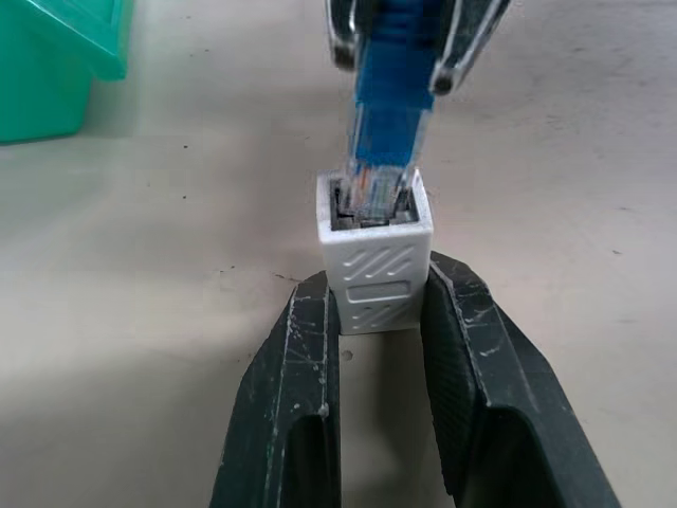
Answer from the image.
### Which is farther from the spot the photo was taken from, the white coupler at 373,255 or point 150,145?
point 150,145

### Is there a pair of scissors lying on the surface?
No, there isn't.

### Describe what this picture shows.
Dark gripper jaws hold a small white coupler on a pale surface while a blue cable's clear plug is held at its opening by another gripper, with a green plastic object in the corner.

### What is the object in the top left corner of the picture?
A green plastic object, partly in view.

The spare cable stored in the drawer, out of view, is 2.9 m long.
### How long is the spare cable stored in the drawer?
The spare cable in the drawer is 2.9 m long.

